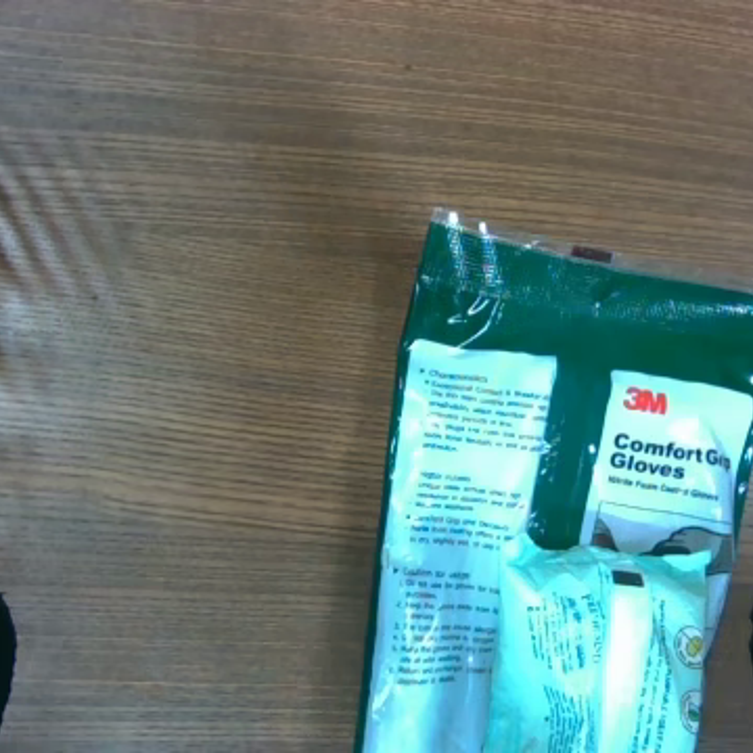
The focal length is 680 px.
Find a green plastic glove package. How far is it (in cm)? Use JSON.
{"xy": [586, 356], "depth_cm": 23.5}
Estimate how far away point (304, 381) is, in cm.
24.3
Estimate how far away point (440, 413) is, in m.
0.231
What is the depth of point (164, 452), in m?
0.236
